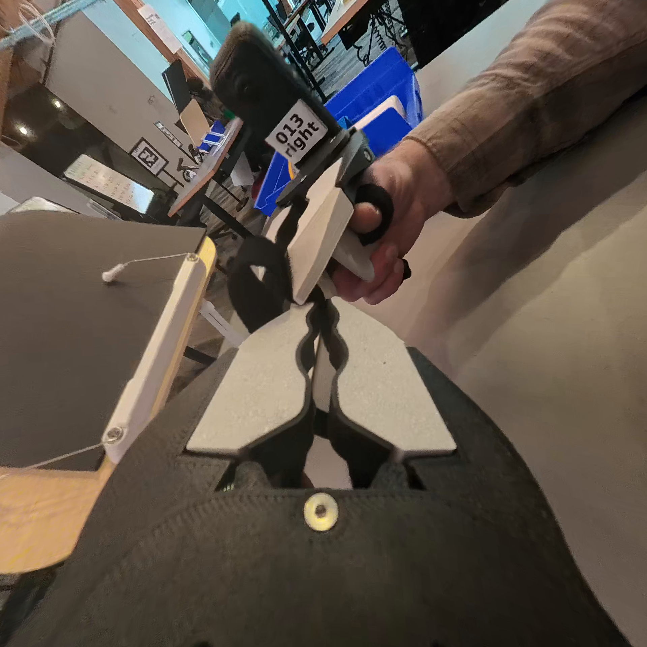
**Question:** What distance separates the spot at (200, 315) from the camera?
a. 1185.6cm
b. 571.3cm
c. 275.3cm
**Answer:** c.

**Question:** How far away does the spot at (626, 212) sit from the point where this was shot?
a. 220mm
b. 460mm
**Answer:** a.

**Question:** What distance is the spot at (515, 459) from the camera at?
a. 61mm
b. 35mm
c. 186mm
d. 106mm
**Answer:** a.

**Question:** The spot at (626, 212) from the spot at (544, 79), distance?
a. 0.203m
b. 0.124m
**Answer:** b.

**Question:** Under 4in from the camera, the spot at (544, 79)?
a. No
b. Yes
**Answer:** a.

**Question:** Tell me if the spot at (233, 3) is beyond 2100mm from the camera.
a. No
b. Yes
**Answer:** b.

